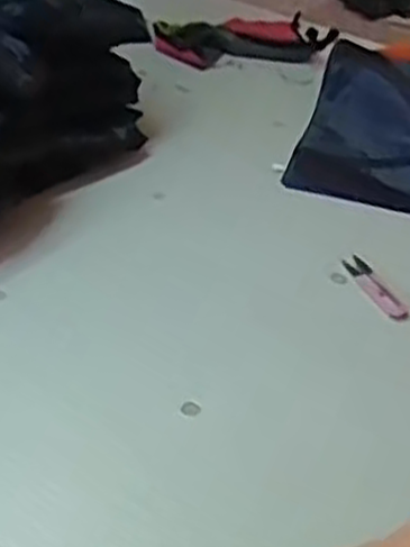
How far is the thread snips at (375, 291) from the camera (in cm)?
82.2
